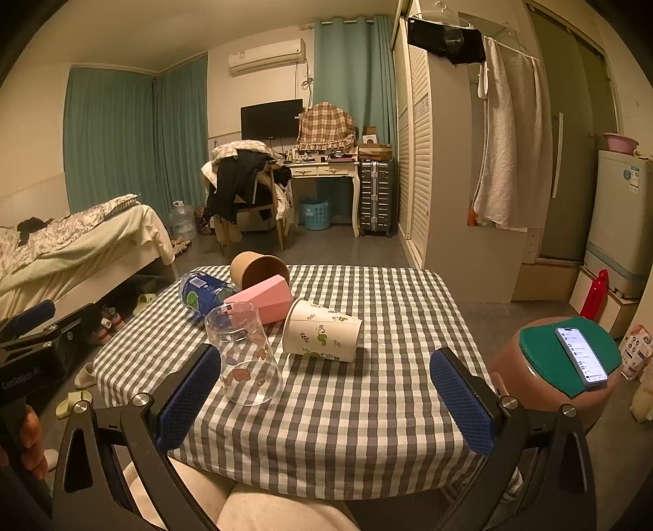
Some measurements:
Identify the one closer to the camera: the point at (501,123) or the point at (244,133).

The point at (501,123) is nearer the lens.

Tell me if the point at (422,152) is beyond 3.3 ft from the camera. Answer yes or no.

Yes

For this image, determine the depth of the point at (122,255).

I'd estimate 3.6 ft.

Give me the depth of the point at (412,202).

Looks like 5.9 ft.

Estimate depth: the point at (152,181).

9.1 ft.

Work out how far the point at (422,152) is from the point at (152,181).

11.2 ft

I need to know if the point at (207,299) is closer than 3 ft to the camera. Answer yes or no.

Yes

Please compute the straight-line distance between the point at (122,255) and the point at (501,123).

Around 6.8 ft.

